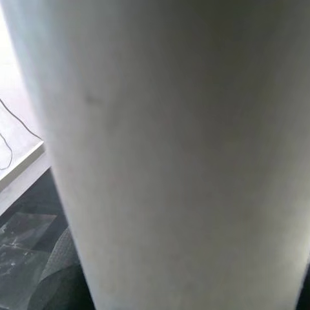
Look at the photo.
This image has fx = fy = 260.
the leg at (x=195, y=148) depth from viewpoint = 1.7 in.
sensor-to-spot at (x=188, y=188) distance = 1.8 in.
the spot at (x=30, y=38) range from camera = 1.7 in.
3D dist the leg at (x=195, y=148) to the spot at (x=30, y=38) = 1.3 in.
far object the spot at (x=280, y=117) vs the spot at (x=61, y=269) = The spot at (x=61, y=269).
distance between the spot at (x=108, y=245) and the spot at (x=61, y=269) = 0.7 in.
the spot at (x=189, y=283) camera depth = 2.2 in.
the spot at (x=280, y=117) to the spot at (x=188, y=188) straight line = 0.7 in.
